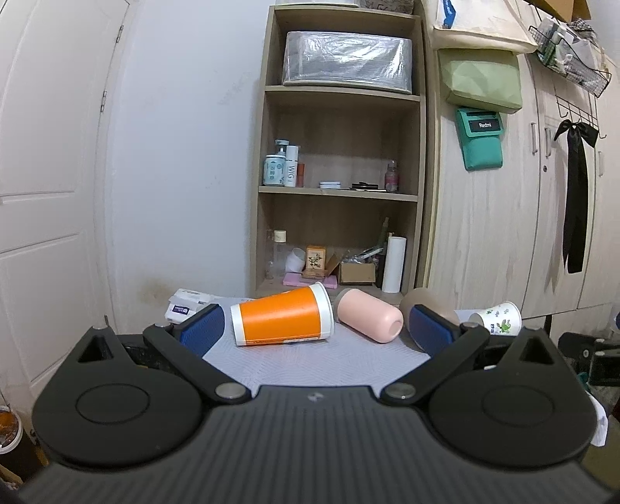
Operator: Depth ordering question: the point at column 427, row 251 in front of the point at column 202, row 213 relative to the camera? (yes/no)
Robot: Yes.
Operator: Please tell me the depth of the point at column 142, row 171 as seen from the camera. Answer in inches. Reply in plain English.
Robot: Roughly 45.2 inches from the viewpoint.
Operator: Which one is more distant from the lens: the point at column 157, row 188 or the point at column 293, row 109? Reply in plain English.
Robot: the point at column 157, row 188
